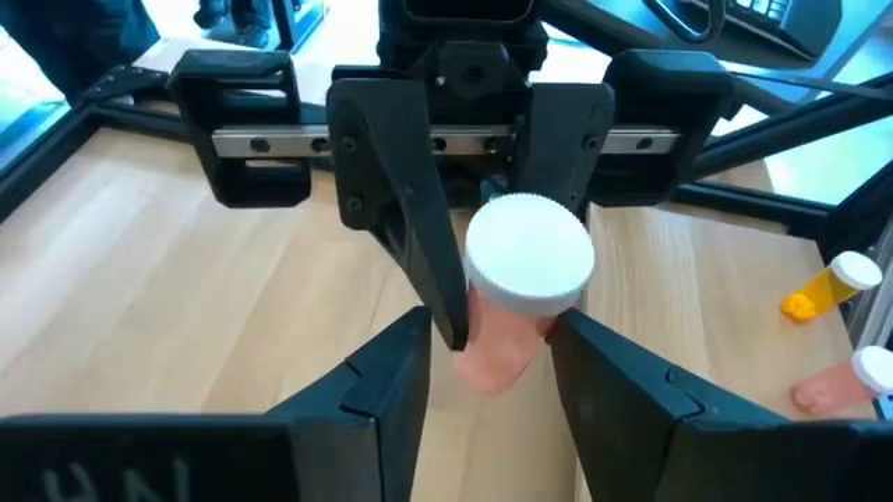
How far is the white cap at pixel (528, 241) from the tool's pointing line, up or down, in the wrist camera image, in millimeters? Tell me briefly.

25 millimeters up.

From the wrist camera, does the small medicine bottle at pixel (851, 276) show up left or right of the gripper? Tell me briefly.

Right!

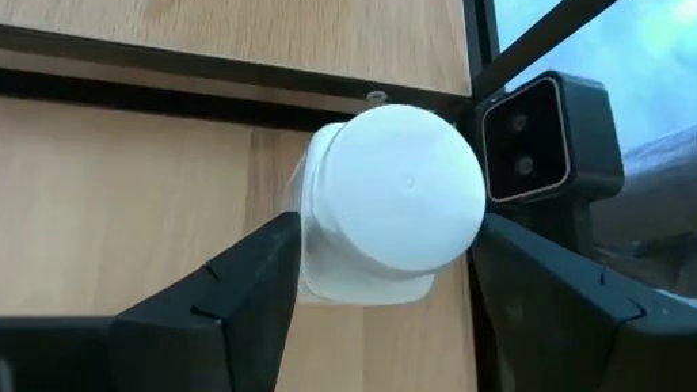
How far is the white cap from the tool's pointing line, up or down, in the wrist camera image, in millimeters? Tell me briefly.

13 millimeters up.

